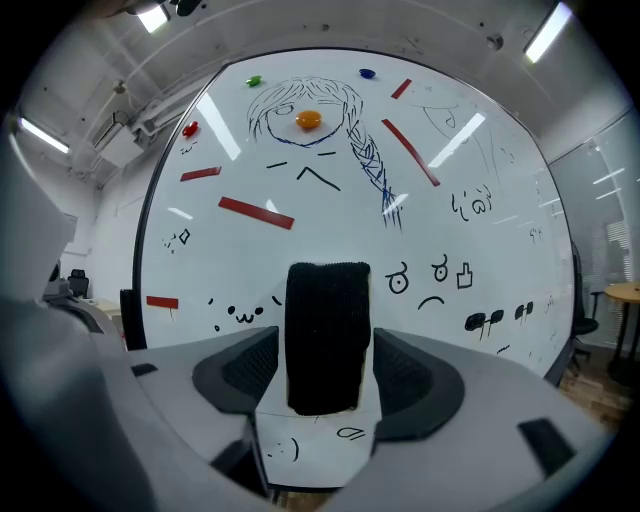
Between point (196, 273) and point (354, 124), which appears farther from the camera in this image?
point (354, 124)

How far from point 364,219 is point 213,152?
194mm

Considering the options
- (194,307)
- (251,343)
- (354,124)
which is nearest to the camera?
(251,343)

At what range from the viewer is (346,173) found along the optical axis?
13.2 cm

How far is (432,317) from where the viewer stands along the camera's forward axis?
0.113 meters

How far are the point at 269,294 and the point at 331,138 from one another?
0.551 feet

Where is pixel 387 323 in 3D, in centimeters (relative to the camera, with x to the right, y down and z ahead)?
(5.5, 5.7, 11.3)

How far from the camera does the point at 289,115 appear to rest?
0.146m

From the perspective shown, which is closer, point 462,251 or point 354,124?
point 462,251

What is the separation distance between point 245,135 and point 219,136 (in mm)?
43

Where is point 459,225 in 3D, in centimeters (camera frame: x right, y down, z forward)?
(14.5, -3.1, 12.5)

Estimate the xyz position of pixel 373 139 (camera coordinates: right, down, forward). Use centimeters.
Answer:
(5.8, -12.8, 13.9)

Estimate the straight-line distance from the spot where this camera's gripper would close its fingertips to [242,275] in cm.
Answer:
7.1

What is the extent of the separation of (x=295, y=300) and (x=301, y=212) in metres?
0.074

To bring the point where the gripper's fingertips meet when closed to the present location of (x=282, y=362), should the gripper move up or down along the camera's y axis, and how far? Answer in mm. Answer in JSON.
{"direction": "down", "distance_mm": 43}

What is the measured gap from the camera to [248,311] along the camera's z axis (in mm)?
116

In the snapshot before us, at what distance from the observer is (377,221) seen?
126 mm

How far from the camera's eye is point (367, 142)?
0.138 metres

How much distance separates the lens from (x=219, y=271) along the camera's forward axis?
12.0 cm

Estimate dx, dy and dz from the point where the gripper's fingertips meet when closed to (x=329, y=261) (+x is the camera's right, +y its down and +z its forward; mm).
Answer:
(13, -47, 14)

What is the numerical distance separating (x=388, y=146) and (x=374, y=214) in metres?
0.089

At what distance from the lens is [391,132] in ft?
0.464

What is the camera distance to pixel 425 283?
118 millimetres

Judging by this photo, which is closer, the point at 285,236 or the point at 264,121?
the point at 285,236

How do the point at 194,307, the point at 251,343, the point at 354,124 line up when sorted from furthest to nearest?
the point at 354,124 → the point at 194,307 → the point at 251,343

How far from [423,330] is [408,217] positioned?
0.341 feet

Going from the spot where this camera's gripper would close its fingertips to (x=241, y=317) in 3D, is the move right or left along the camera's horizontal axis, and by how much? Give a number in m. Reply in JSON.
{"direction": "left", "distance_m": 0.062}
